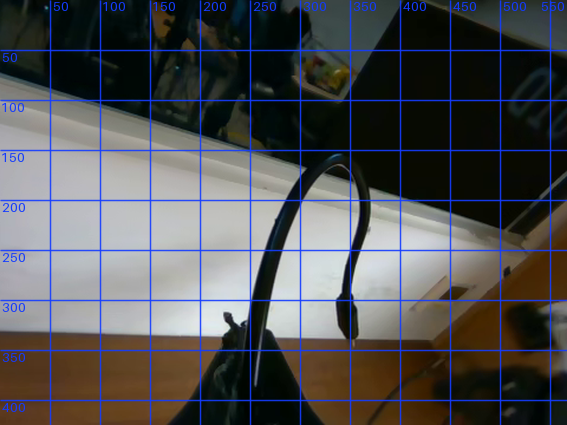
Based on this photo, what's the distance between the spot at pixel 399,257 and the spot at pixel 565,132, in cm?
39.6 cm.

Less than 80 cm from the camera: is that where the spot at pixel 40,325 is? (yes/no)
Yes.

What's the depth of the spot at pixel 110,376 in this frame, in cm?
59.7 cm.

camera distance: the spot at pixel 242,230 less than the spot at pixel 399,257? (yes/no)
Yes.

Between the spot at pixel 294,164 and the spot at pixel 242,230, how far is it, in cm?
13.1 cm.

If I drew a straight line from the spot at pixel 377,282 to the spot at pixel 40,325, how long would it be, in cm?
64.8 cm.

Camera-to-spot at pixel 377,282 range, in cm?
85.0 cm.

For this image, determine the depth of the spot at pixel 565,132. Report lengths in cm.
77.6 cm.

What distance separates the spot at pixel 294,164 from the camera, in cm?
59.9 cm.

